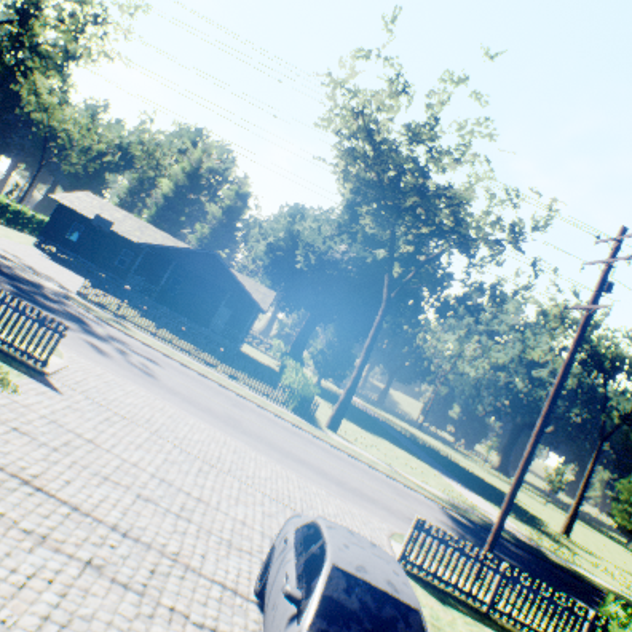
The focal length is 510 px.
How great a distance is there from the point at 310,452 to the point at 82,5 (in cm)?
3219

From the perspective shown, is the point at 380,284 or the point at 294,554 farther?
the point at 380,284

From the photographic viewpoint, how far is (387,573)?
24.0 ft

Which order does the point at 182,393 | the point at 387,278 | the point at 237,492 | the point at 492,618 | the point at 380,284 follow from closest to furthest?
the point at 237,492, the point at 492,618, the point at 182,393, the point at 387,278, the point at 380,284

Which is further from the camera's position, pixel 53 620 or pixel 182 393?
pixel 182 393

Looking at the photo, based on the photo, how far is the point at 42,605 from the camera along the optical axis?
19.3 ft

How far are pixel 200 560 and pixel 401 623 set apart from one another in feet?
11.4

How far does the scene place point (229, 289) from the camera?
40317 millimetres

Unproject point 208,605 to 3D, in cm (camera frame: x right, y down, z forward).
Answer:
(-150, 390, 763)

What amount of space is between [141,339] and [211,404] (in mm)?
7476

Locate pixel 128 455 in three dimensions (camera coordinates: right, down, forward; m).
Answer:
(-3.92, 2.82, 11.04)

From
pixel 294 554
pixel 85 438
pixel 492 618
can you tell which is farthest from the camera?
pixel 492 618

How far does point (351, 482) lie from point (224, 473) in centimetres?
821

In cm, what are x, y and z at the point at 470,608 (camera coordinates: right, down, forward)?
(374, 701, 1379)

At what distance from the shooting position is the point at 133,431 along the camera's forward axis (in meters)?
12.6

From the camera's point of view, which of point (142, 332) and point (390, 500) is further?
point (142, 332)

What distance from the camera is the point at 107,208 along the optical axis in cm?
4745

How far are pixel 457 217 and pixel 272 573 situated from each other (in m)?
28.0

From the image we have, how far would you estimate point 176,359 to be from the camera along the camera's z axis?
83.5ft

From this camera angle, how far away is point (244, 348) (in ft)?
193

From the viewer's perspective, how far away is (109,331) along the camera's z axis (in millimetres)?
23676

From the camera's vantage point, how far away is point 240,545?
9991 millimetres

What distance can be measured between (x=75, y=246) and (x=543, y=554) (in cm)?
4053
